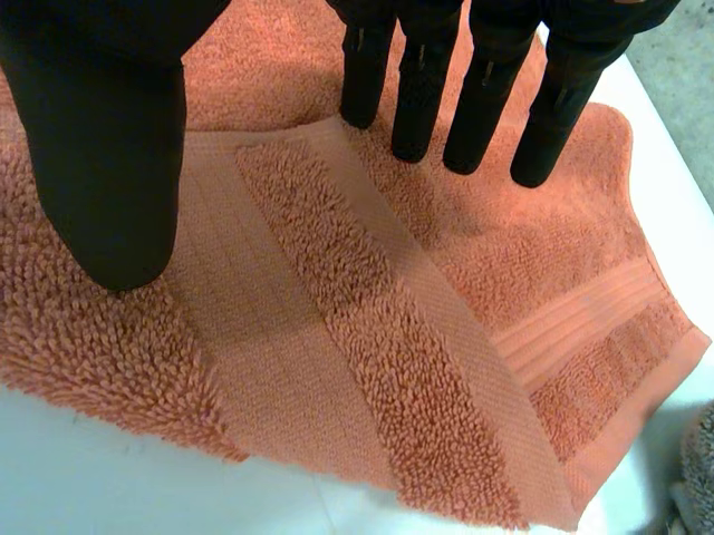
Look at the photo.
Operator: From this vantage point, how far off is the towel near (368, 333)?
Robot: I'd estimate 13.0 centimetres.
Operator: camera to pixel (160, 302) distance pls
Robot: About 10.7 centimetres.
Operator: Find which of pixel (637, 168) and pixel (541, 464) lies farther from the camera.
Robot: The more distant is pixel (637, 168).
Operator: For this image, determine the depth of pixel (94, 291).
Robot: Somewhere near 10.2 centimetres.
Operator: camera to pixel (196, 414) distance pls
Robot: 10.6 centimetres or so.
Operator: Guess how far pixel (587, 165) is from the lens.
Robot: Its depth is about 28.1 centimetres.
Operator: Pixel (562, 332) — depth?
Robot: Approximately 20.7 centimetres.
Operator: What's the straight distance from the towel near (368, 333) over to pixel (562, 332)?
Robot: Approximately 12.2 centimetres.
